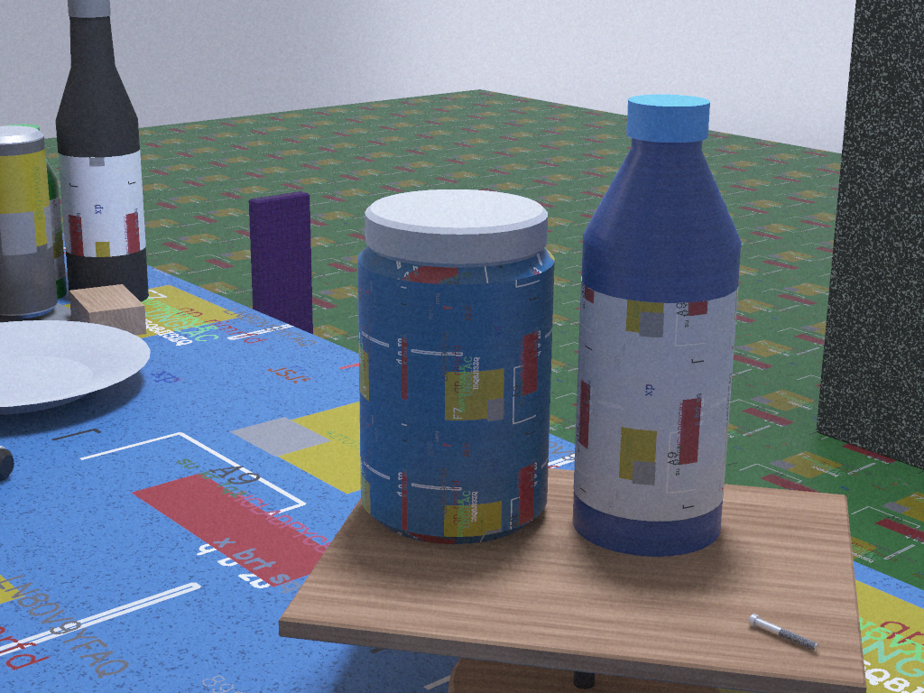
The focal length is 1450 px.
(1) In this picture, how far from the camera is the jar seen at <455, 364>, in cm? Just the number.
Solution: 54
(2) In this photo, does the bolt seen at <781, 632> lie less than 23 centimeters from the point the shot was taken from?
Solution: No.
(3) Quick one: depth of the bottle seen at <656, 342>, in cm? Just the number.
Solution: 53
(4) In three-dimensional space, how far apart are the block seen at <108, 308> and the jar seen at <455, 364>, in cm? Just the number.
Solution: 55
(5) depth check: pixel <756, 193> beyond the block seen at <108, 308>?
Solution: Yes.
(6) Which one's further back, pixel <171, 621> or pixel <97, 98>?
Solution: pixel <97, 98>
